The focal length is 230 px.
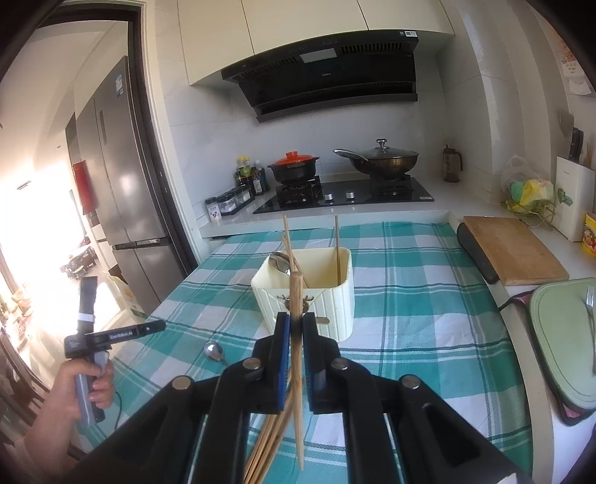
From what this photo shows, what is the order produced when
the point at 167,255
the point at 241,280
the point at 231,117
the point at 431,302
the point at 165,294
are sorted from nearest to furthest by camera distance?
1. the point at 431,302
2. the point at 241,280
3. the point at 167,255
4. the point at 231,117
5. the point at 165,294

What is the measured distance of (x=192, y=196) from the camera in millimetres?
948

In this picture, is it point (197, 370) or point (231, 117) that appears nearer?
point (197, 370)

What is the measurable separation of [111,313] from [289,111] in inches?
132.06

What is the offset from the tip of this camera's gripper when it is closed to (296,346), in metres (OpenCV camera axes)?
(0.000, 0.011, -0.012)

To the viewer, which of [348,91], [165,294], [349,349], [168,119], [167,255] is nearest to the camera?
[349,349]

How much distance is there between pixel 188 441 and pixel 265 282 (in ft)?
1.25

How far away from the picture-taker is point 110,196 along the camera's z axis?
1043mm

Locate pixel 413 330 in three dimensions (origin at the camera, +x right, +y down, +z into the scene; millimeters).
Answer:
(213, 131, 358)

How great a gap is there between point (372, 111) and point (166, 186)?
1.10 metres

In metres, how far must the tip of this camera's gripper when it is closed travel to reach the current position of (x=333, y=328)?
0.26

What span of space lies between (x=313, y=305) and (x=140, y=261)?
4.451 ft

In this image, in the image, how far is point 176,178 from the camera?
0.84m

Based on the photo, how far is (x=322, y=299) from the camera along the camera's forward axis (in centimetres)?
34.0

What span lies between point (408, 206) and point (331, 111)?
0.74 m

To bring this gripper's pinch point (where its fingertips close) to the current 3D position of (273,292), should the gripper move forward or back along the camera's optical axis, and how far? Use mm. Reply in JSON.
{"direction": "forward", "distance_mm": 228}

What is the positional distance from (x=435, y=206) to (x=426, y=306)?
1.535ft

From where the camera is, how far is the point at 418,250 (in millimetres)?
576

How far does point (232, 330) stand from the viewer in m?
0.47

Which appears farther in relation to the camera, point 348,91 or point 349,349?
point 348,91

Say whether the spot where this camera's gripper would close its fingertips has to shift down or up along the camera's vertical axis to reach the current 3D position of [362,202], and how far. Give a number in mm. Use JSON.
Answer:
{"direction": "up", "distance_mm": 246}

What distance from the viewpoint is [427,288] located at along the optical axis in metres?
0.44

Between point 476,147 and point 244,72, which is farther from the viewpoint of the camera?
point 244,72

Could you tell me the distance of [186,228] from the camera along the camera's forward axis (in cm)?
93.5

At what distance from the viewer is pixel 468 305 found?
36.2 cm

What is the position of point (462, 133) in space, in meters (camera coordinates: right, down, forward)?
(0.800, -0.591, 0.750)

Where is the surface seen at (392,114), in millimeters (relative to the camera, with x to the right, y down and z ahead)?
(531, -773, 980)
